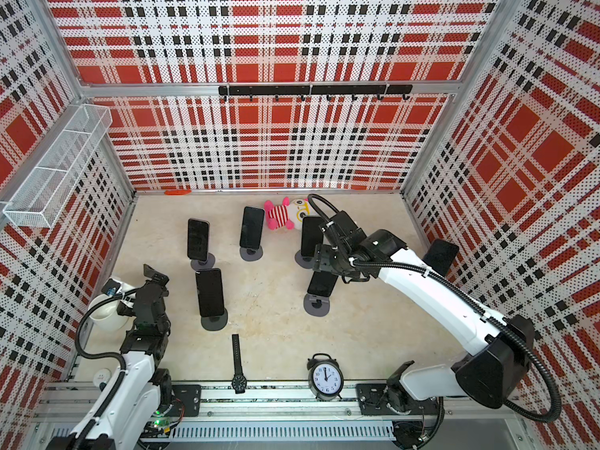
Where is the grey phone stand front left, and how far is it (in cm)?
(218, 322), 88.2 cm
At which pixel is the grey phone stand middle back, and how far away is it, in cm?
(250, 255), 103.0 cm
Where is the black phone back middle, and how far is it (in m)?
(251, 233), 0.963 m
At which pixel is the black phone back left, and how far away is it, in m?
(199, 229), 0.905 m
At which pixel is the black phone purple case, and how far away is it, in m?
(211, 300), 0.827 m
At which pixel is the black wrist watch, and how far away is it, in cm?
(239, 383), 77.2 cm
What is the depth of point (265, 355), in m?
0.825
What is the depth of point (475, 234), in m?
0.886
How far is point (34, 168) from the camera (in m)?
0.697
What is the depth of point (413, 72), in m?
0.894
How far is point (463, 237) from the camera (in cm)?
94.0
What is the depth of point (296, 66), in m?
0.879
